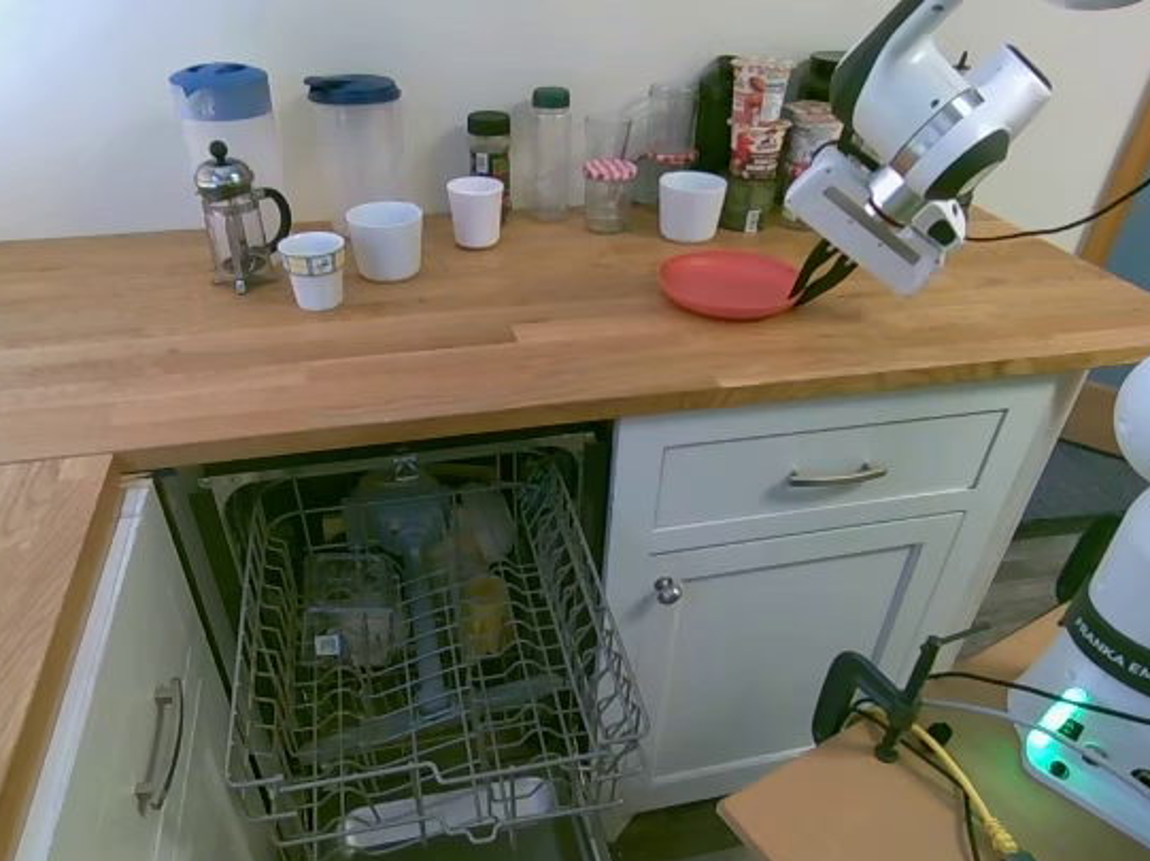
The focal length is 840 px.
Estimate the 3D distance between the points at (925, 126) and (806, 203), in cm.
19.5
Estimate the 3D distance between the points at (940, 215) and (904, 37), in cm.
22.0
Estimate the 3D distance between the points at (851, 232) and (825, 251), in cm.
4.0
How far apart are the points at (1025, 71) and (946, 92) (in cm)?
9.0
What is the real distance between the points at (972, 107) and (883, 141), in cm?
7.8
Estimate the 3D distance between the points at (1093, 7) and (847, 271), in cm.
40.6
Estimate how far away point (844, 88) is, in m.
0.812
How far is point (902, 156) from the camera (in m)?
0.810
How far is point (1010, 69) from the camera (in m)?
0.795
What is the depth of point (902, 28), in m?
0.750
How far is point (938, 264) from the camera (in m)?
0.957
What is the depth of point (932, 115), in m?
0.780
